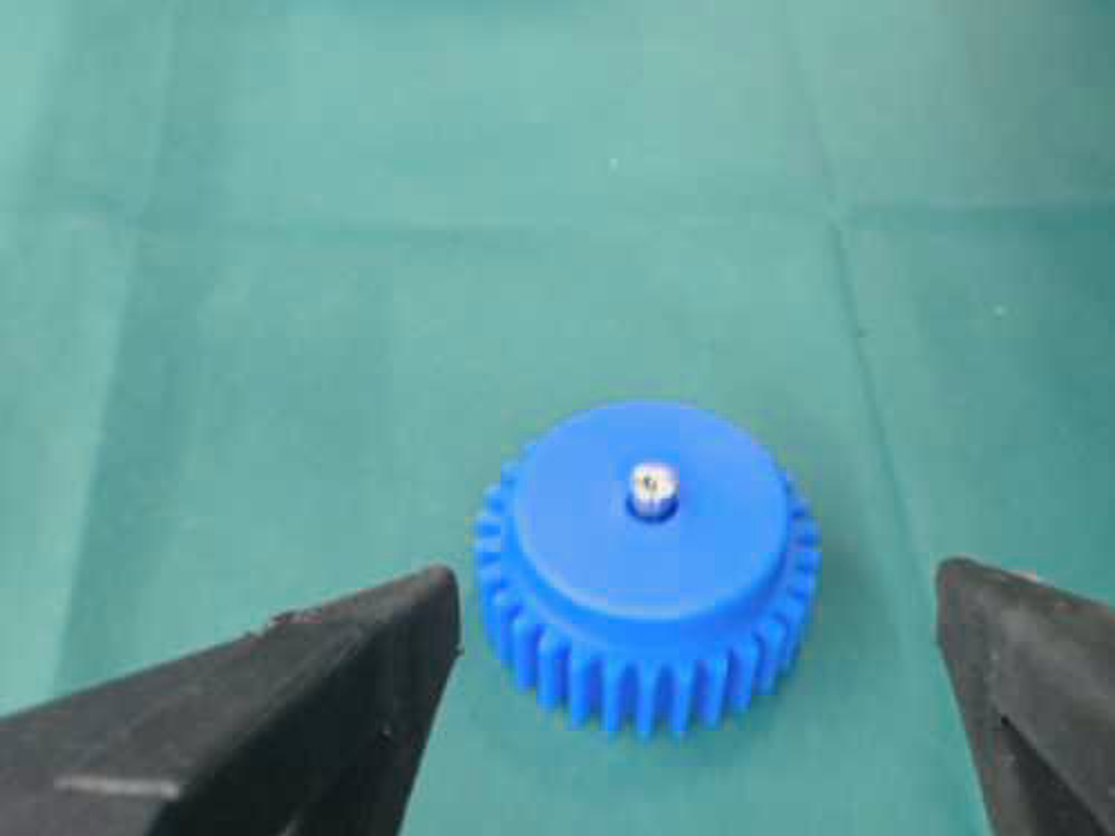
| the gear breadth (centimetres) | 8.8 |
| the gear z distance from camera (centimetres) | 35.6 |
| measured distance the gear near (646, 568) to the hub near (651, 490) (centimetres) | 2.1 |
